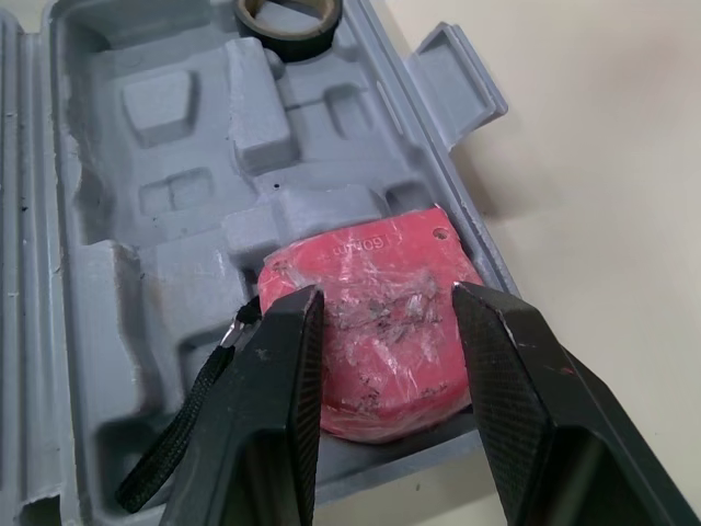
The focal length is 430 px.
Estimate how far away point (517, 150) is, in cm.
15.0
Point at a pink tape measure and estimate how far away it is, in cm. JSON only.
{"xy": [378, 330], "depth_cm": 10.2}
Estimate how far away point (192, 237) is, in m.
0.134
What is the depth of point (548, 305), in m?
0.128
